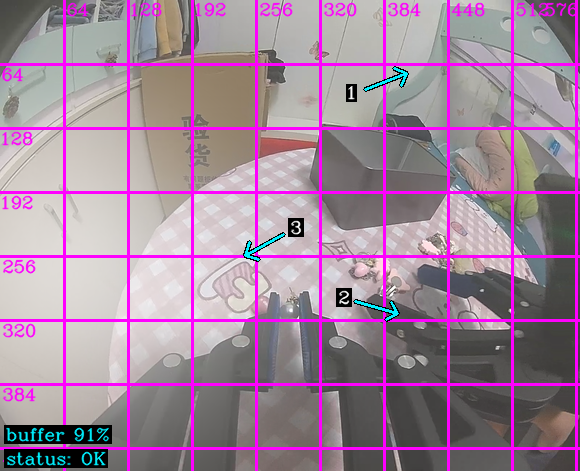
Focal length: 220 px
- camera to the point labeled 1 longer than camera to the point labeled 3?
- Yes
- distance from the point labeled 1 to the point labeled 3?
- Around 66.6 inches, point to point.
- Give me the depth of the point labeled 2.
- It's about 4.8 inches away.
